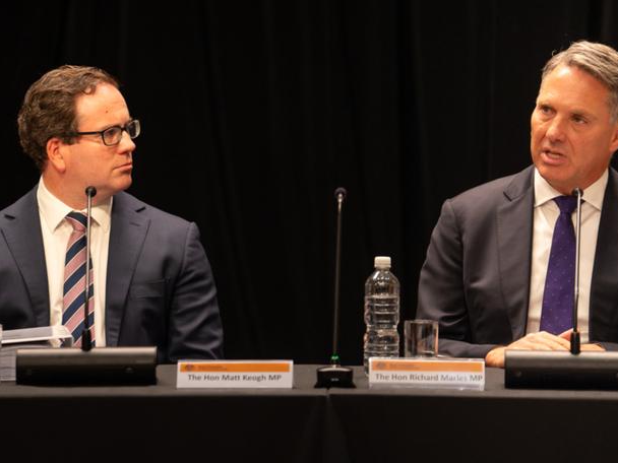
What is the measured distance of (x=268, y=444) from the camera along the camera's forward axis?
4286mm

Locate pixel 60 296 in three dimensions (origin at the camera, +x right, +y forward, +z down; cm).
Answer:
(-76, 638, 20)

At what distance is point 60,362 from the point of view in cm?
456

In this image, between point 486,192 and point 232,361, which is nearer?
point 232,361

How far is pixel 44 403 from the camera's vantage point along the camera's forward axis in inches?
168

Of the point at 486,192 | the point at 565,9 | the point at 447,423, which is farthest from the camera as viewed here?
the point at 565,9

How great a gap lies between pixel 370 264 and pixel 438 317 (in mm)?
2408

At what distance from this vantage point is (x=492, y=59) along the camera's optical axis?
28.0ft

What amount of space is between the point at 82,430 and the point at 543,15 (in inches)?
184

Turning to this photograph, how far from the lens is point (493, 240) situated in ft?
21.6

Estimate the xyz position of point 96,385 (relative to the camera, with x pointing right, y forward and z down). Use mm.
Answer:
(-462, 4552, 334)

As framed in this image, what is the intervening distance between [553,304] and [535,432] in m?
2.09

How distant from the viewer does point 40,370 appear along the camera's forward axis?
4557 millimetres

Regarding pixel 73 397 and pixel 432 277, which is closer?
pixel 73 397

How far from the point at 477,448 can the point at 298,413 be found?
373 millimetres

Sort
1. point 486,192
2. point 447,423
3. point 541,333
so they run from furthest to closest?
point 486,192 → point 541,333 → point 447,423

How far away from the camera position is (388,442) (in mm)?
4276

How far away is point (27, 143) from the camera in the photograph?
270 inches

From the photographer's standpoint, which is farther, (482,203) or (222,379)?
(482,203)

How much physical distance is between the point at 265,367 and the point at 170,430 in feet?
0.92

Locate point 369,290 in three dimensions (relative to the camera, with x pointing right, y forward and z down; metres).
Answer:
(0.18, 6.17, 0.18)

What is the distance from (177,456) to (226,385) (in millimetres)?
225

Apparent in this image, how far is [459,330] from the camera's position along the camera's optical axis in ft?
21.7
